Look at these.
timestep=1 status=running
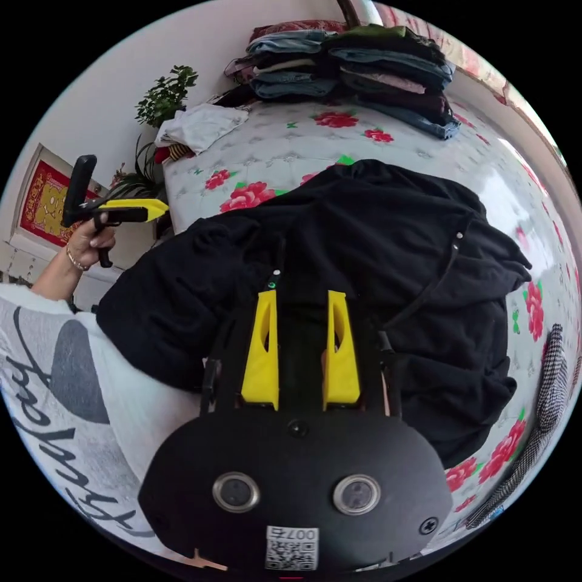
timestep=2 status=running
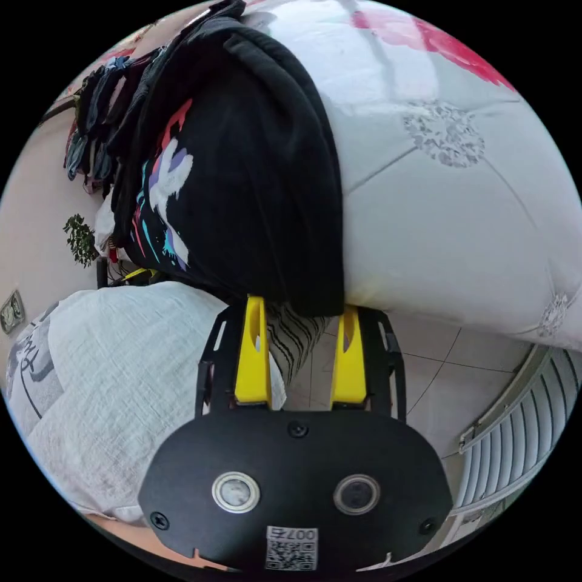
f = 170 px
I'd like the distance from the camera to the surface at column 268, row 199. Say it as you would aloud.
six centimetres
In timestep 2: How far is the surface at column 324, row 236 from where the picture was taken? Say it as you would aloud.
six centimetres
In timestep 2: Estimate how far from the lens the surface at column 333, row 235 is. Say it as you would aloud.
six centimetres
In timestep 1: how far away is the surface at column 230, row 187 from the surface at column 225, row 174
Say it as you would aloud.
six centimetres
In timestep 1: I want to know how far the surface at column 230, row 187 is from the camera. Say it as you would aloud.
thirty-one centimetres
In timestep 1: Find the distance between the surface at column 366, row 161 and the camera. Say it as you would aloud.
twenty-one centimetres
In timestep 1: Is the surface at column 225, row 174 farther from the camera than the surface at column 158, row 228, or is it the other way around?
the surface at column 158, row 228
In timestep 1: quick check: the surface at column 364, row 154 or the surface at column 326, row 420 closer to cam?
the surface at column 326, row 420
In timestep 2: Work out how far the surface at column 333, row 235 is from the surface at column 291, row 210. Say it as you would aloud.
two centimetres
